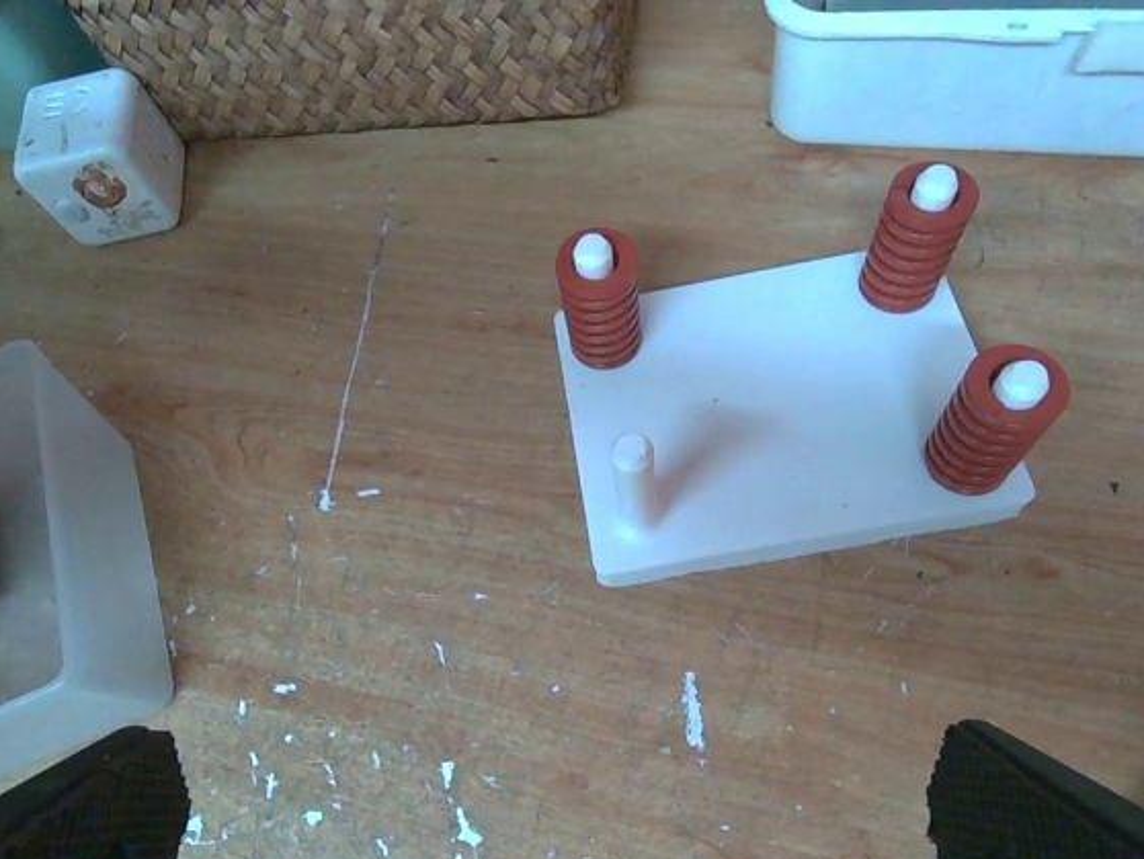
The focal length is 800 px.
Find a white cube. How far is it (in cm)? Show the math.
Location: (97, 156)
Opposite edges: (14, 179), (180, 139)
Apparent span = √((180 − 14)² + (179 − 139)²) = 171 px
True span ≈ 8.3 cm
Distance from the camera = focal length × true span / apparent span = 800 × 8.3 / 171 = 38.8 cm
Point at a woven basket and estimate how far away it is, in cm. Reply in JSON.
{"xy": [351, 62], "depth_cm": 37.3}
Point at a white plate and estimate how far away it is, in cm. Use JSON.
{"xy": [802, 441], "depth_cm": 30.1}
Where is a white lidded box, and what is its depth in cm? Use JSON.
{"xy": [987, 83], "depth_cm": 32.1}
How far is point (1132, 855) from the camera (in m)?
0.06
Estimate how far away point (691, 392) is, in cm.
31.6
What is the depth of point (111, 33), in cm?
37.5
